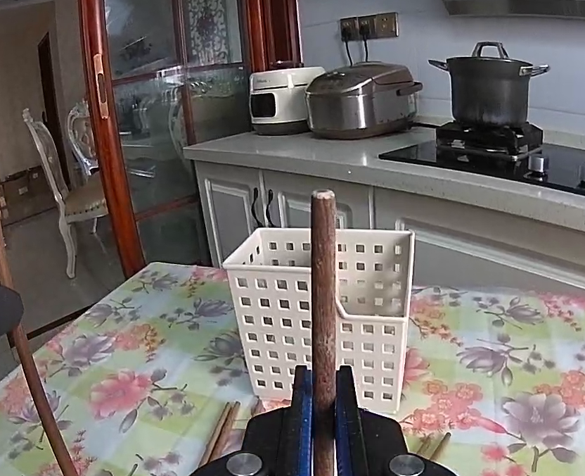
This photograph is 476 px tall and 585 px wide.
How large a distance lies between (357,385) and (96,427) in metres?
0.27

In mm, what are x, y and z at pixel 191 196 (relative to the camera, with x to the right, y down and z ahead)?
(-407, -169, 1719)

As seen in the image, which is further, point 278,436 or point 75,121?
point 75,121

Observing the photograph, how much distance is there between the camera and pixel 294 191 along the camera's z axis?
1.11 meters

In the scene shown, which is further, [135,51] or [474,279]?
[135,51]

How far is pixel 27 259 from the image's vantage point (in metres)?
3.08

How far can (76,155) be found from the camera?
322.5 cm

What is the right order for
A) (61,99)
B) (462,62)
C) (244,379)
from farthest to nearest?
(61,99), (462,62), (244,379)

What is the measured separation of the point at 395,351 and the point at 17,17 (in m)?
5.90

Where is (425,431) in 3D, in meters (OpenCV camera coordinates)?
(0.116, 0.168, 0.340)

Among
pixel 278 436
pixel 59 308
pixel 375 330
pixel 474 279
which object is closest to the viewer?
pixel 278 436

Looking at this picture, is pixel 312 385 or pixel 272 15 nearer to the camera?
pixel 312 385

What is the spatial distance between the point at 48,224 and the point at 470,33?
4.07 m

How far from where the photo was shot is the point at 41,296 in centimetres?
238.1

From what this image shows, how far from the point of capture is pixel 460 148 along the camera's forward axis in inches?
36.89

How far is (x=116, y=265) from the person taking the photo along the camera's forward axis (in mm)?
2720

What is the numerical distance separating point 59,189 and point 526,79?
2.56m

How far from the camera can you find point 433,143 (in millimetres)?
1024

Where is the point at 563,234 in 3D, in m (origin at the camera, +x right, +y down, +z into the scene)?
(0.446, -0.015, 0.617)

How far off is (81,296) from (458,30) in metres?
2.33

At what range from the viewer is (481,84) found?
2.806 ft

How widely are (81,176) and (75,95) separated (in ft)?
4.17

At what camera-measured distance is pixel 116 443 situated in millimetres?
356
